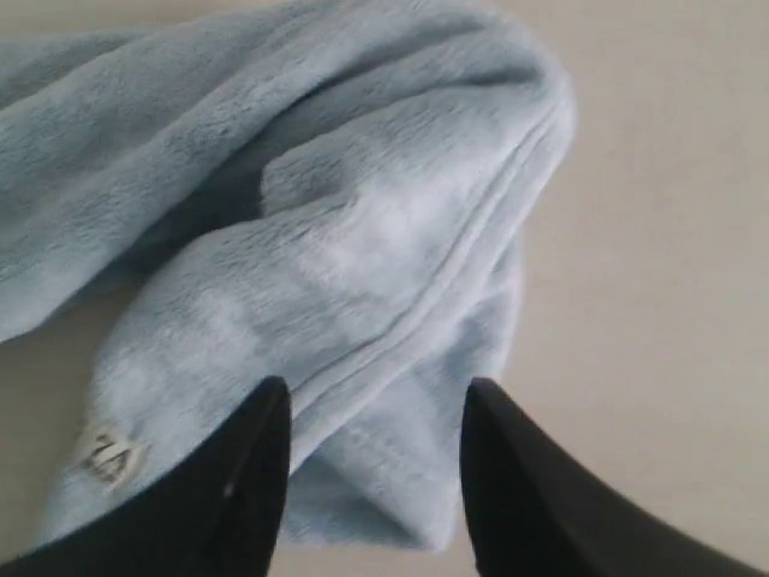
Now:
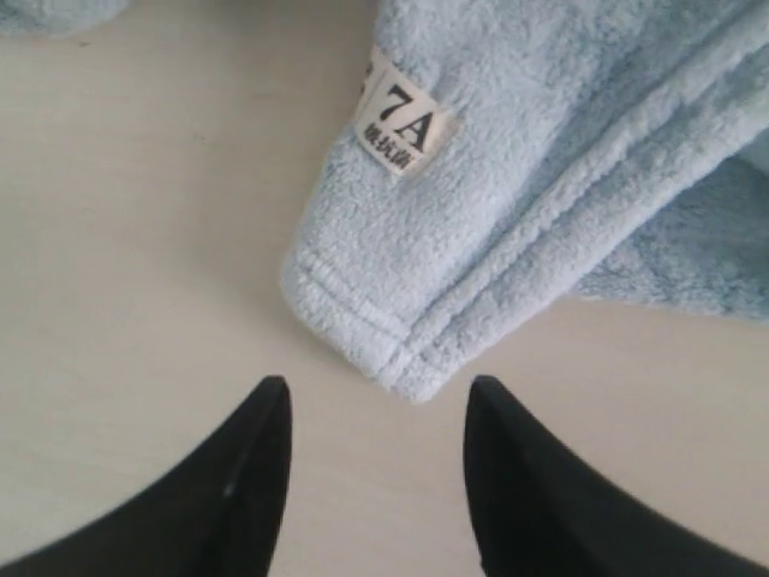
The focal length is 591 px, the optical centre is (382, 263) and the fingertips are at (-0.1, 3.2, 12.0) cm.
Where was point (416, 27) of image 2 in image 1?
[115, 399]
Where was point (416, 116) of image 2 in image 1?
[118, 452]
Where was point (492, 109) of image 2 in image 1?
[168, 446]
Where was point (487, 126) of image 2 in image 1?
[165, 457]
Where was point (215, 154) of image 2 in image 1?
out of view
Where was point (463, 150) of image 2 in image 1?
[150, 471]
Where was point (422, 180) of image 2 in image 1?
[127, 489]
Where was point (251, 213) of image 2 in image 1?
out of view
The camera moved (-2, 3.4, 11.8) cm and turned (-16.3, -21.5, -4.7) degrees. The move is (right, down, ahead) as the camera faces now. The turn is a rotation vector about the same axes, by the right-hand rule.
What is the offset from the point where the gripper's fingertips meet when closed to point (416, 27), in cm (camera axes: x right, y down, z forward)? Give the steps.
Match in image 1: (115, 399)
Lens distortion: small
Without the rotation = (115, 399) rotated by (16.3, 21.5, 4.7) degrees = (354, 211)
Shift in y = 211 - 27 = 184 px
Pixels from centre = 211 - 263 = -52 px
Depth = (focal length * move down - pixels from centre * move ahead) / shift = (591 * 3.4 - (-52) * 11.8) / 184 = (2009.4 - (-613.6)) / 184 = 2623 / 184 = 14.3 cm
Right of the camera = (x - centre x) * depth / focal length = (416 - 382) * 14.3 / 591 = 0.8 cm
Down from the camera = (y - centre y) * depth / focal length = (27 - 263) * 14.3 / 591 = -5.7 cm
Offset = (right, down, depth) - fingertips = (0.8, -5.7, 14.3) - (-0.1, 3.2, 12.0) = (0.9, -8.9, 2.3) cm
Between the fingers? no
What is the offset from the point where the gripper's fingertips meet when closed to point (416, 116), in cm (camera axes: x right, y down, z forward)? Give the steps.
Match in image 1: (118, 452)
Lens distortion: small
Without the rotation = (118, 452) rotated by (16.3, 21.5, 4.7) degrees = (356, 257)
Shift in y = 257 - 116 = 141 px
Pixels from centre = 257 - 263 = -6 px
Depth = (focal length * move down - pixels from centre * move ahead) / shift = (591 * 3.4 - (-6) * 11.8) / 141 = (2009.4 - (-70.8)) / 141 = 2080.2 / 141 = 14.8 cm
Right of the camera = (x - centre x) * depth / focal length = (416 - 382) * 14.8 / 591 = 0.9 cm
Down from the camera = (y - centre y) * depth / focal length = (116 - 263) * 14.8 / 591 = -3.7 cm
Offset = (right, down, depth) - fingertips = (0.9, -3.7, 14.8) - (-0.1, 3.2, 12.0) = (1.0, -6.9, 2.8) cm
Between the fingers? no
